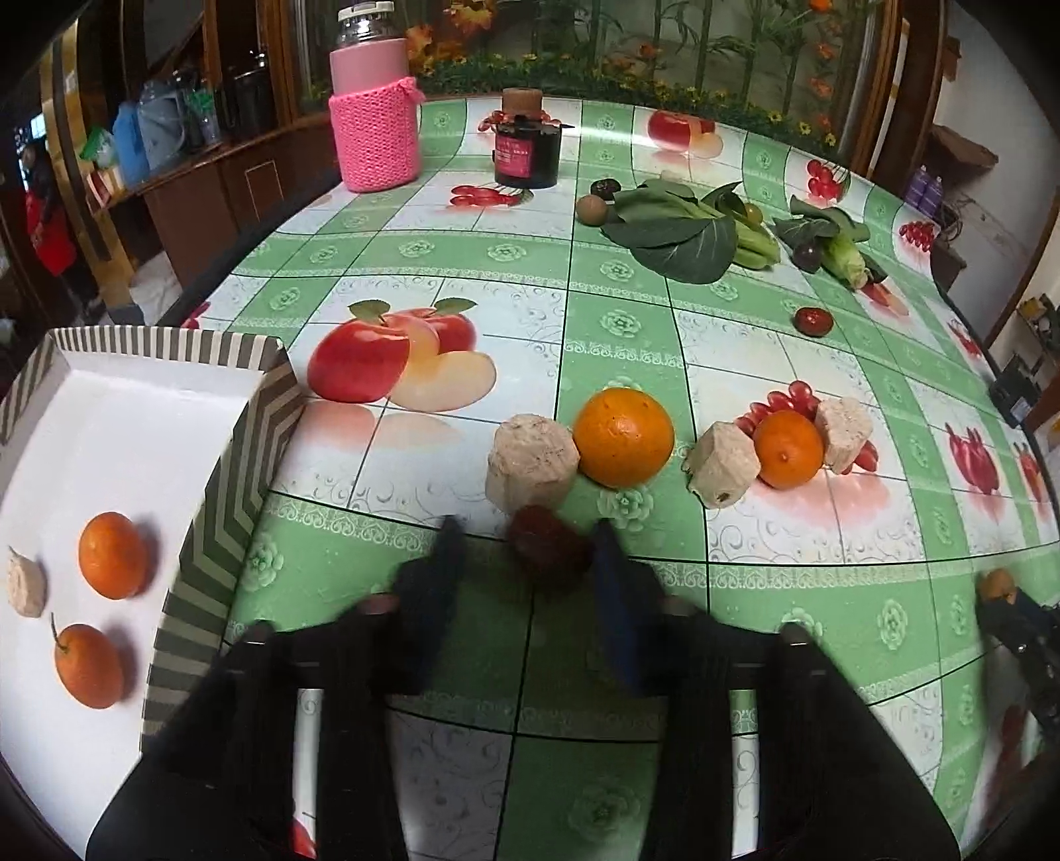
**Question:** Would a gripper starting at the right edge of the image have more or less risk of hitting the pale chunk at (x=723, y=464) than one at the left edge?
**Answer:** more

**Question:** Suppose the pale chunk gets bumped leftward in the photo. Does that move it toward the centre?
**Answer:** yes

